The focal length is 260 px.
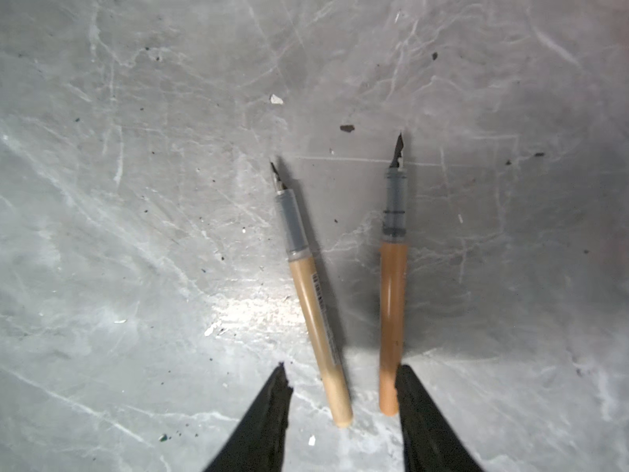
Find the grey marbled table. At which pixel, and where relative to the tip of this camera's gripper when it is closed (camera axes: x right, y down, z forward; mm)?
[109, 246], offset (-116, -43, 57)

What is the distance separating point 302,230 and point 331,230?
1.4 cm

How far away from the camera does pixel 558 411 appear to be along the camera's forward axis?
11.8 cm

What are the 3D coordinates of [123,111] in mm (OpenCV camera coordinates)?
(-94, -58, 140)

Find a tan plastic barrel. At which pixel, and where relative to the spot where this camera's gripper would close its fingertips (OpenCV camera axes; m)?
(312, 302), offset (-0.009, -0.018, 0.031)

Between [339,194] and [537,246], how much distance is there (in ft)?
0.302

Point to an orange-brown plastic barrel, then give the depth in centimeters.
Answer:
(391,294), 11.5 centimeters

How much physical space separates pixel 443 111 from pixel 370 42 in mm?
43

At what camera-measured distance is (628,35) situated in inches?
3.62

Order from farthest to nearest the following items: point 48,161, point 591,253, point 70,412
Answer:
point 70,412, point 48,161, point 591,253

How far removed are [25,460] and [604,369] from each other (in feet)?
1.060

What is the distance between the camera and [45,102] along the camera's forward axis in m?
0.148

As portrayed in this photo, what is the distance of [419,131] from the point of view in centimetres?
11.3

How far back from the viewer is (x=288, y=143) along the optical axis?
0.412 feet

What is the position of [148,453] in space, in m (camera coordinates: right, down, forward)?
(-0.094, 0.117, 0.166)

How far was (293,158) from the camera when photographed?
0.414 feet

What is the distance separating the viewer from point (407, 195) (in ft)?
0.386

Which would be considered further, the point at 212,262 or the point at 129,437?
the point at 129,437

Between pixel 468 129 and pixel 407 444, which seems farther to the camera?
pixel 468 129

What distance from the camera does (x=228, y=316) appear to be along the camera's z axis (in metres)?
0.144
